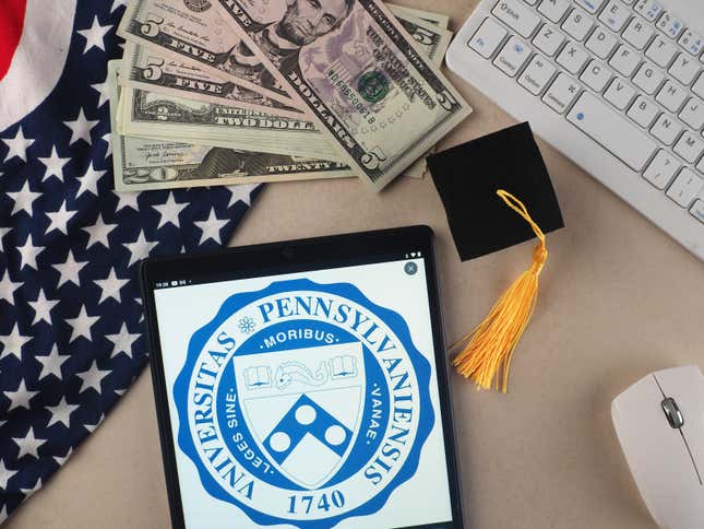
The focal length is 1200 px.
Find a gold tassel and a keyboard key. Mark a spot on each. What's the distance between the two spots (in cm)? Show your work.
Gold tassel: at (502, 318), depth ≈ 63.1 cm
Keyboard key: at (611, 131), depth ≈ 63.0 cm
Gap in the image plane ≈ 11.4 cm
Depth gap = 63.1 - 63.0 = 0.1 cm
Total distance = sqrt(gap in the image plane^2 + depth gap^2) = sqrt(11.4^2 + 0.1^2) = 11.4 cm
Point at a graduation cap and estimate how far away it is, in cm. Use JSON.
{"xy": [504, 222], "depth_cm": 61.9}
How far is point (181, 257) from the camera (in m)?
0.622
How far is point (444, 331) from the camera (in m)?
0.627
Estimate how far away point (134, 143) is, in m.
0.640
